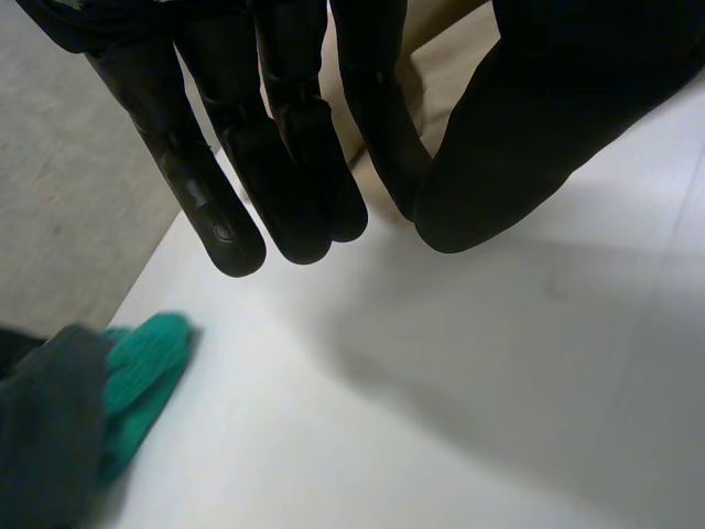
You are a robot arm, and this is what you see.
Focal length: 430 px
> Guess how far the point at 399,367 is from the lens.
15.2 cm
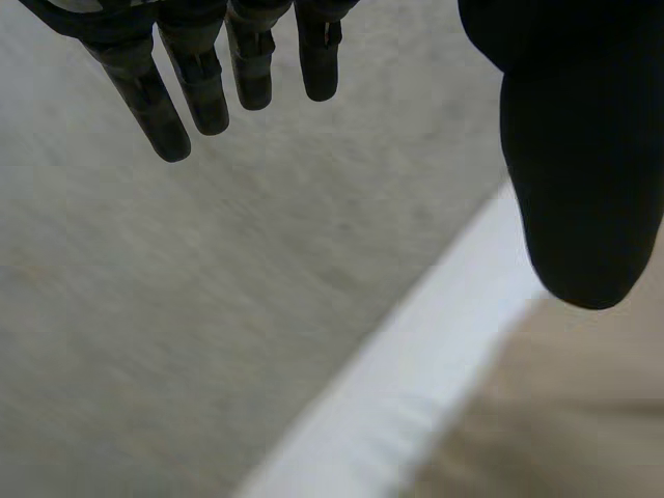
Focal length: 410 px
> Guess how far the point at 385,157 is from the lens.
66.3 cm
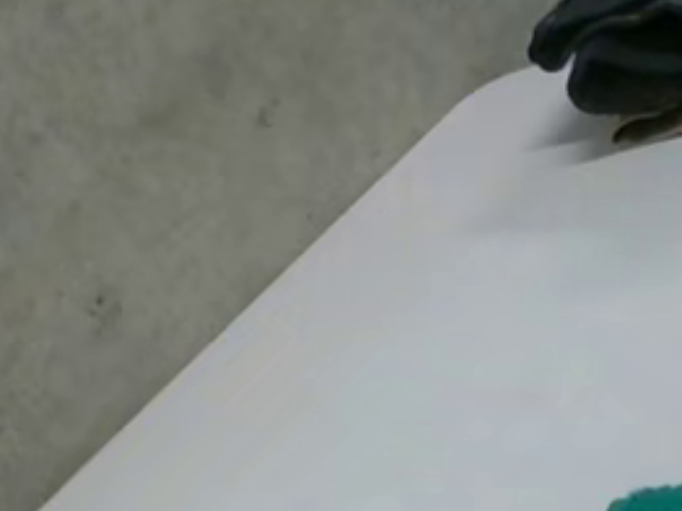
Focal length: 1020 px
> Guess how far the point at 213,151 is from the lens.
78.3 cm
